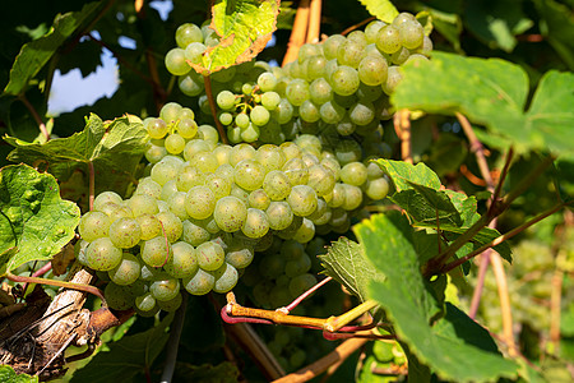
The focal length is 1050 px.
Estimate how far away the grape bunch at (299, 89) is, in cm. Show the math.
Edge pixels: (165, 67), (430, 55)
Actual size ≈ 13.9 cm
Size in pixels = √((430 - 165)² + (67 - 55)²) = 265 px
Distance = focal length × actual size / size in pixels = 1050 × 13.9 / 265 = 55.1 cm
